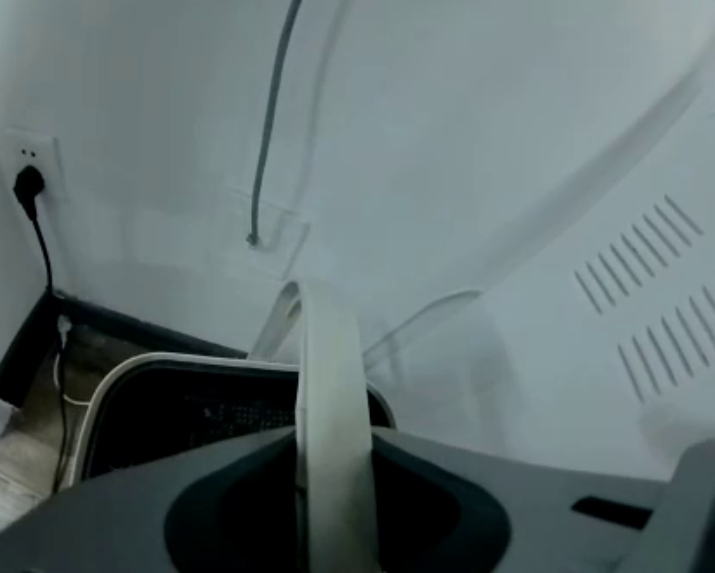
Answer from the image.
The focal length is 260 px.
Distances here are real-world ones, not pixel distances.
Between the point at (405, 341) and the point at (507, 230), the distance is 22 cm.
Between the point at (174, 266) and the point at (472, 306), the distance is 38 cm.
Between the point at (226, 191) and the point at (268, 105), the distance is 9 cm.
From where the picture was taken, the point at (226, 191) is about 22 cm away.
From where the picture was taken, the point at (405, 341) is about 40 cm away.
The point at (268, 105) has a depth from the camera of 17 cm.
